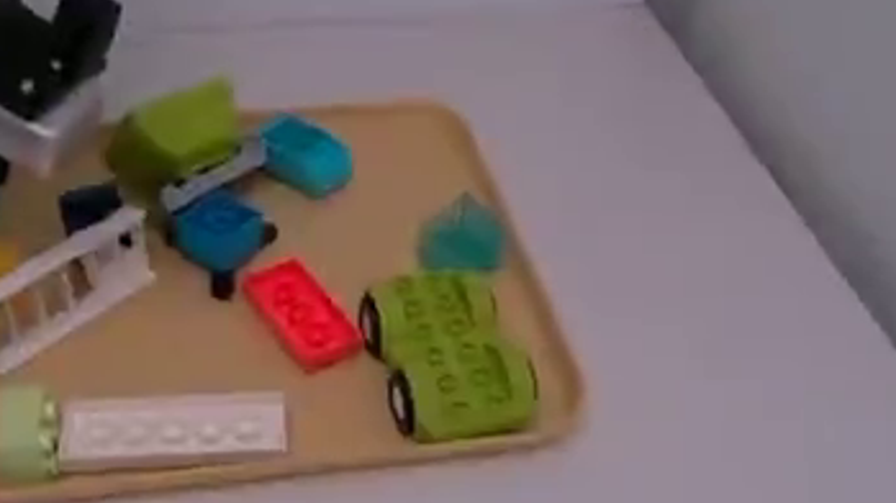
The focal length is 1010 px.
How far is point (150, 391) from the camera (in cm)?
46.3
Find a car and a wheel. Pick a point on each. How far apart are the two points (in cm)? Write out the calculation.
Car: pixel (409, 309), depth: about 47.3 cm
Wheel: pixel (399, 393), depth: about 44.6 cm
Gap across the image: about 3.8 cm
Depth gap = 47.3 - 44.6 = 2.7 cm
Distance = sqrt(gap across the image^2 + depth gap^2) = sqrt(3.8^2 + 2.7^2) = 4.7 cm
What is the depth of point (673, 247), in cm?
54.7
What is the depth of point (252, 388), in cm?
46.6
